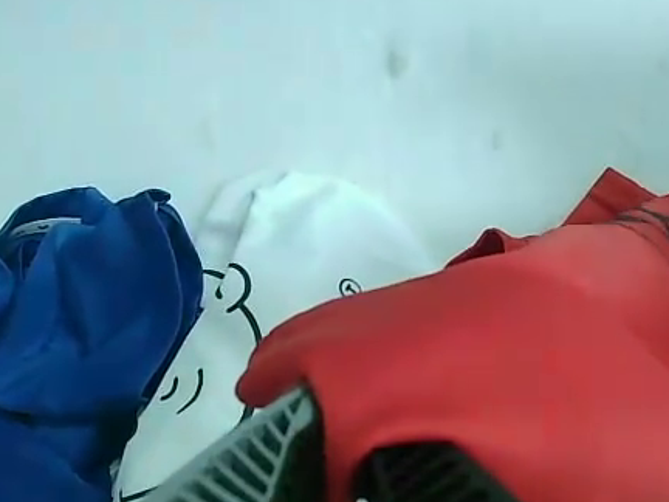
Could you estimate how far the rumpled blue shirt at pixel 61,369 is from the camera? Roughly is fine. -> 34 cm or so.
What distance separates point 553,214 from the white printed shirt at pixel 293,245? Roughly is fine. -> They're about 12 cm apart.
Of point 364,357 and the white printed shirt at pixel 293,245, is the latter farther from the camera? Write 1 for yes and 0 for no. -> 1
What distance separates point 31,109 from the camera? Roughly is fine. -> Its depth is about 46 cm.
Is point 62,62 less than 20 cm out from the lens? Write 1 for yes and 0 for no. -> 0
From the camera's viewpoint, is point 553,214 closer in than point 298,65? Write 1 for yes and 0 for no. -> 1
So how far away from us is point 434,44 in this picture? Roughly is fine. -> Depth: 38 cm.
